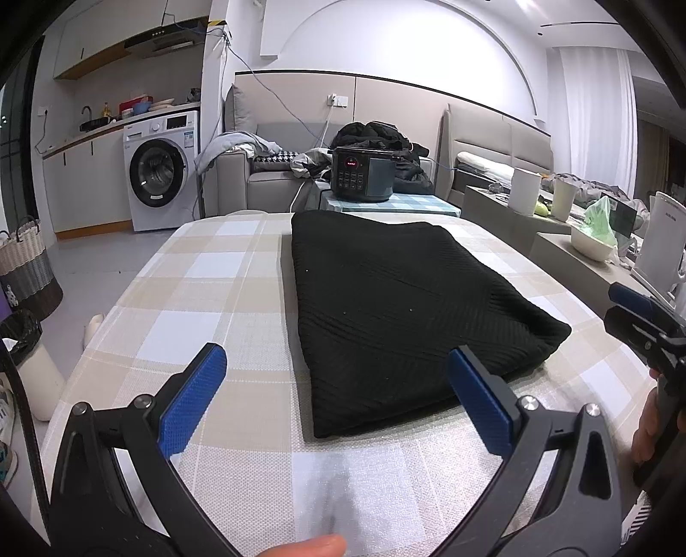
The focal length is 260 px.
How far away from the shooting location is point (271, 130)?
2286 millimetres

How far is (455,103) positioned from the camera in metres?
2.576

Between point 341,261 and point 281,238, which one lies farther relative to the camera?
point 281,238

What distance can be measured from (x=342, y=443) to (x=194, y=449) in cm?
12.4

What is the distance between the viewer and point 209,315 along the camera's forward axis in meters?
0.309

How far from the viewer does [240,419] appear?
0.189m

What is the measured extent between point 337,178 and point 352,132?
4.625 ft

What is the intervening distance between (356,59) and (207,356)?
10.416 feet

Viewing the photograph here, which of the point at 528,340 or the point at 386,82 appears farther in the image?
the point at 386,82

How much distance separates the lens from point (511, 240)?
0.670 metres

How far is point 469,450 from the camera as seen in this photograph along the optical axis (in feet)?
0.535

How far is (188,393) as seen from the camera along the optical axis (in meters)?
0.073

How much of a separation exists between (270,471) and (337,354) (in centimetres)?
13.3

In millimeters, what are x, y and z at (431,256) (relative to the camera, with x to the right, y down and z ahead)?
(171, -23, 447)

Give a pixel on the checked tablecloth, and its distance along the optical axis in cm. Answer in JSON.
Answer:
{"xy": [193, 300], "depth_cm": 33.5}

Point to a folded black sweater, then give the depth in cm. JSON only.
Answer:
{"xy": [403, 312], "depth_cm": 32.0}

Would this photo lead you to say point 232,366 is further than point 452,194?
No

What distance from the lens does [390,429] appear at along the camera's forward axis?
19.0 cm

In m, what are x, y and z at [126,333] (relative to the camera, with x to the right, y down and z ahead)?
(-0.275, 0.084, 0.256)
